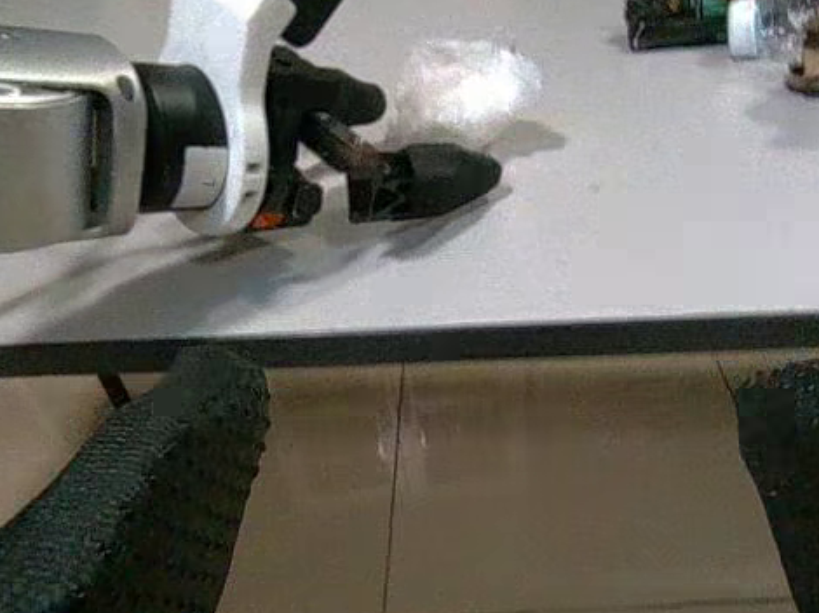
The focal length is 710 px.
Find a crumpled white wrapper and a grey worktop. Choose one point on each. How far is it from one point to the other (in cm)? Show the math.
Crumpled white wrapper: pixel (460, 86), depth ~ 29.4 cm
Grey worktop: pixel (636, 248), depth ~ 26.1 cm
Gap across the image ~ 9.5 cm
Depth gap = 29.4 - 26.1 = 3.3 cm
Distance = sqrt(gap across the image**2 + depth gap**2) = sqrt(9.5**2 + 3.3**2) = 10.1 cm
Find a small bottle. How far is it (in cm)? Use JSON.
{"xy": [783, 18], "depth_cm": 38.2}
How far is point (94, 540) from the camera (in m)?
0.061
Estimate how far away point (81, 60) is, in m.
0.197
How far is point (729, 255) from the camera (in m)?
0.252
